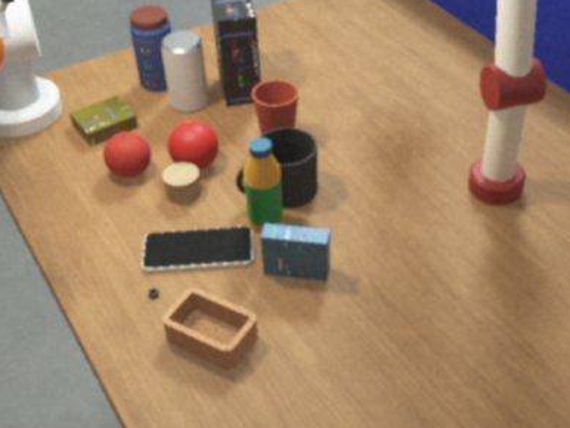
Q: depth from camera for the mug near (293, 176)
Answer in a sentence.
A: The mug near (293, 176) lies at roughly 120 centimeters from the camera.
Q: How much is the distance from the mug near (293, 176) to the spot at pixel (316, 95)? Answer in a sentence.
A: Measured point to point, the mug near (293, 176) and the spot at pixel (316, 95) are 30 centimeters apart.
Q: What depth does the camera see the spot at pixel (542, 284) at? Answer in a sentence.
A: The spot at pixel (542, 284) lies at roughly 111 centimeters from the camera.
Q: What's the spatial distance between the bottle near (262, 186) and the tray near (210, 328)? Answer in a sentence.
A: The tray near (210, 328) lies at a distance from the bottle near (262, 186) of about 20 centimeters.
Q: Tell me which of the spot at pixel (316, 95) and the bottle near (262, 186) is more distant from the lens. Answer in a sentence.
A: Of the two, the spot at pixel (316, 95) and the bottle near (262, 186), the farther is the spot at pixel (316, 95).
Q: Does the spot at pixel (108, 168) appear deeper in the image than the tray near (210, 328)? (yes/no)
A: Yes
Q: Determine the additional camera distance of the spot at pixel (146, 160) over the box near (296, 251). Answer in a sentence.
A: The depth gap between the box near (296, 251) and the farther spot at pixel (146, 160) is 18 centimeters.
